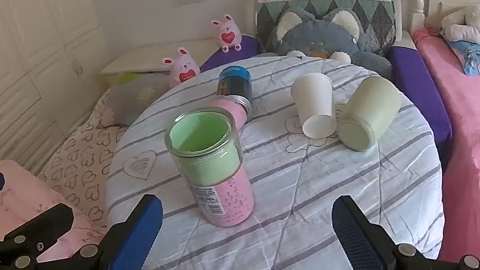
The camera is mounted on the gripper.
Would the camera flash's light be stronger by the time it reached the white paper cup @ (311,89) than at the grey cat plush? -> yes
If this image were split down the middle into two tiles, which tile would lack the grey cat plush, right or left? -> left
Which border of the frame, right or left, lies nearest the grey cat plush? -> right
